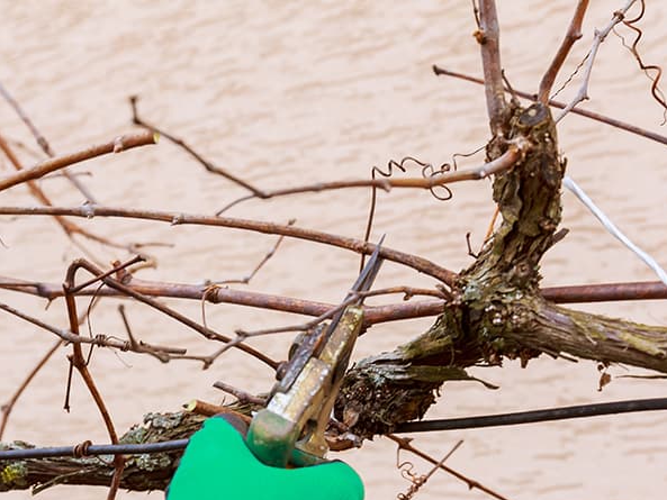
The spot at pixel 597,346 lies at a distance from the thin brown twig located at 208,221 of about 0.195 metres.
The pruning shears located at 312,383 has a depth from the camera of 0.633 metres.
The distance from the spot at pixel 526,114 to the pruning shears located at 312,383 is 0.158 metres.
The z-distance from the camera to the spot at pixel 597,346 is 0.674 metres.
